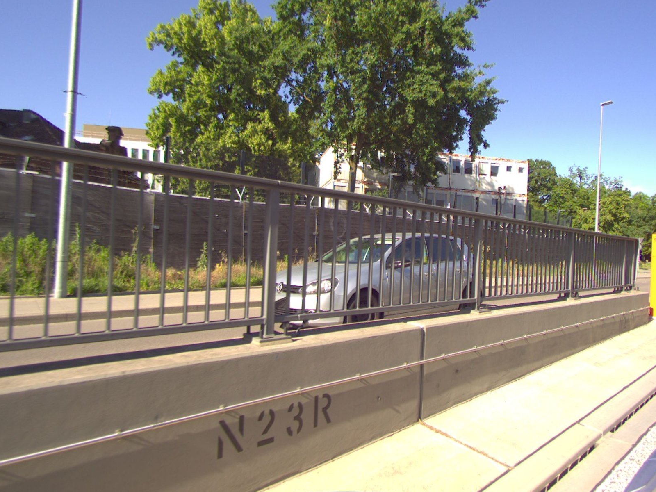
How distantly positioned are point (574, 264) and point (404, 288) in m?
2.45

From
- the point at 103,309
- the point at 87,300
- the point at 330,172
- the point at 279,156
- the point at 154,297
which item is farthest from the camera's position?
the point at 279,156

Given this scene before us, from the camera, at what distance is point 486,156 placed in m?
33.1

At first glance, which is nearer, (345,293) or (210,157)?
(345,293)

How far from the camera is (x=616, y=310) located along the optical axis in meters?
6.24

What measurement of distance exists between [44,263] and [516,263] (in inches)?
331

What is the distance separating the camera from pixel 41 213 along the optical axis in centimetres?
897

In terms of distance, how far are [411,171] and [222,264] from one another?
2380 centimetres

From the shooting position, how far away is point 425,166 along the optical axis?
2246 cm

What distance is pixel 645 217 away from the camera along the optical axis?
5786cm

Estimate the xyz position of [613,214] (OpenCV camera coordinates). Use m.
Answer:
(32.39, -3.40, 44.51)

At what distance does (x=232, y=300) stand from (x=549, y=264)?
561 centimetres

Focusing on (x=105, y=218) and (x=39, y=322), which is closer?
(x=39, y=322)

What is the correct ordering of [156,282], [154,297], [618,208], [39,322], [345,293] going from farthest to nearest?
[618,208] → [156,282] → [154,297] → [39,322] → [345,293]

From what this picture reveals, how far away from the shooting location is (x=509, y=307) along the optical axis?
8.34 m

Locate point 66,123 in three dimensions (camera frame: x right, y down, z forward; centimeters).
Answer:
(-478, -217, 768)

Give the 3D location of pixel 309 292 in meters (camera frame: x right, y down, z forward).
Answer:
(-0.24, 0.60, 5.48)

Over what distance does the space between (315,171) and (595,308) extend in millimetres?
35140

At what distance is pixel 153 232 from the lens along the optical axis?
33.8 ft

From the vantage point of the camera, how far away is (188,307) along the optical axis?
7559 millimetres

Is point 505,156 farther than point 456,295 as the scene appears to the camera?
Yes

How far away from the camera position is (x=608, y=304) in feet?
19.6

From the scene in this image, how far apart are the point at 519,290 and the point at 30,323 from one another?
6571mm
